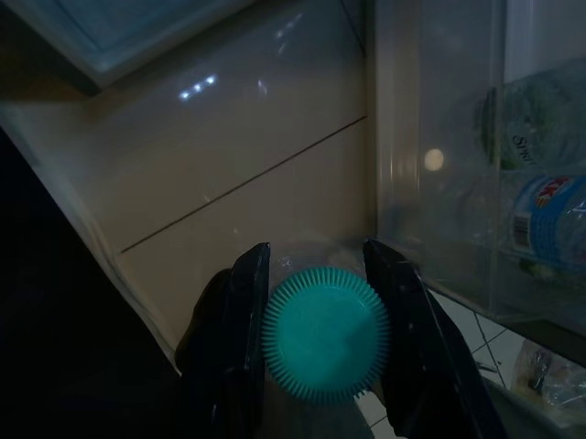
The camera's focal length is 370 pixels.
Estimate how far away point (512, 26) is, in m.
0.303
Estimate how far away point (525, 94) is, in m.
0.279
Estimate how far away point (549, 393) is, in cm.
81.1
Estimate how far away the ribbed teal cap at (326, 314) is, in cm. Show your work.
Real size ≈ 2.8 cm
Endpoints: (322, 401), (329, 267)
Size in the image = √((329 − 322)² + (401 − 267)²) = 134 px
Distance = focal length × real size / size in the image = 370 × 2.8 / 134 = 7.7 cm
